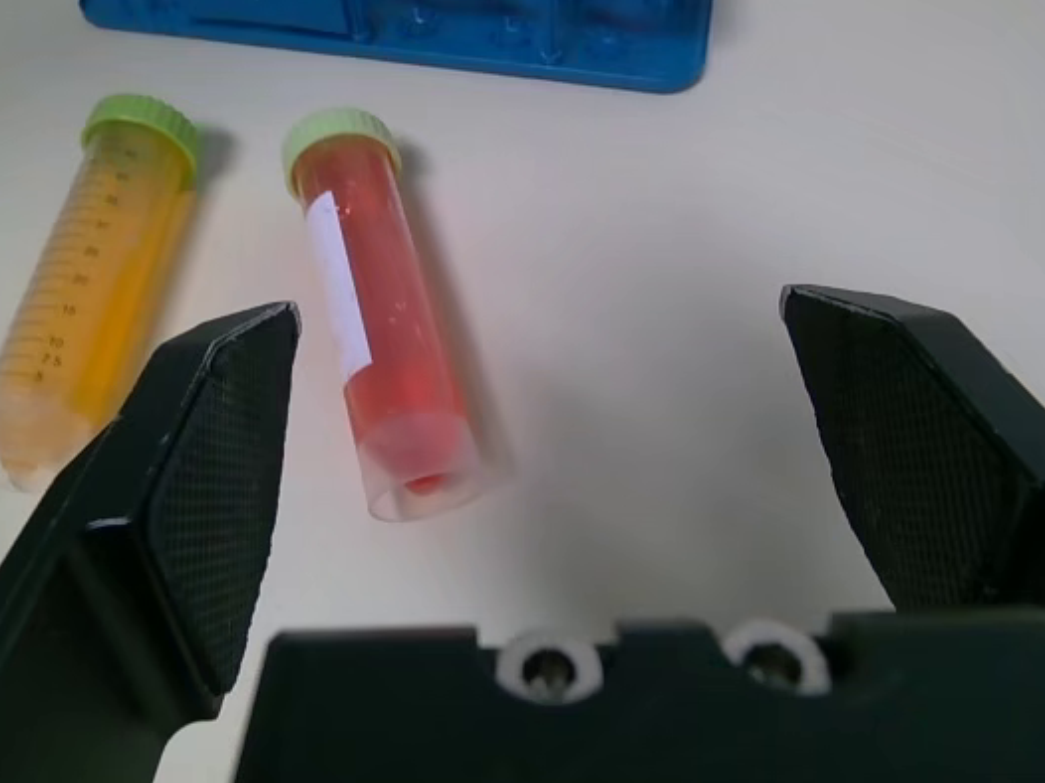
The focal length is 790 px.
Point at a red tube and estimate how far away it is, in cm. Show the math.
Position in the image: (386, 320)
Edges: (333, 325), (432, 298)
Span in pixels = sqrt((432 - 333)^2 + (325 - 298)^2) = 103 px
Physical span: about 2.7 cm
Depth = focal length * physical span / span in pixels = 790 * 2.7 / 103 = 20.7 cm
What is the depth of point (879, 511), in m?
0.081
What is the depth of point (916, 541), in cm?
7.5
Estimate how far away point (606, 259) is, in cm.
23.7
